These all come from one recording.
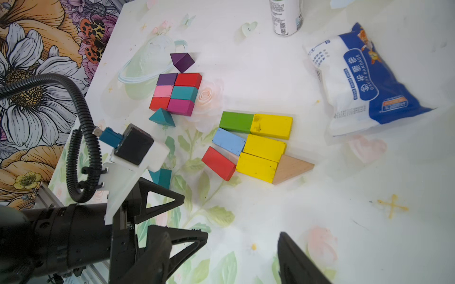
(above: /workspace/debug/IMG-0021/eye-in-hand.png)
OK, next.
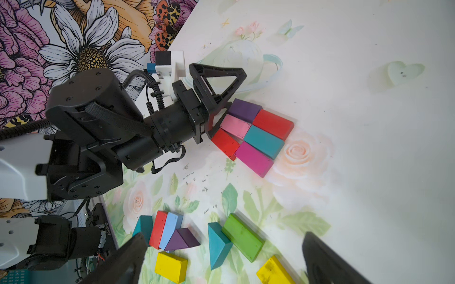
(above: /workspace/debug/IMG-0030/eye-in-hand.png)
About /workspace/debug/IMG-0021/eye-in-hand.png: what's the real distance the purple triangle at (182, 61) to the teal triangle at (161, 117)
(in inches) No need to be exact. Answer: 5
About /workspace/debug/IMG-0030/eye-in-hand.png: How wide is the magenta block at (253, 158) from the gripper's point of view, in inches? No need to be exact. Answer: 1
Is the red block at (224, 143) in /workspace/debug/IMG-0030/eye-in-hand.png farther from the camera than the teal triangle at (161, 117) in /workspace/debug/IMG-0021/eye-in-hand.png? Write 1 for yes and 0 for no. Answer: 0
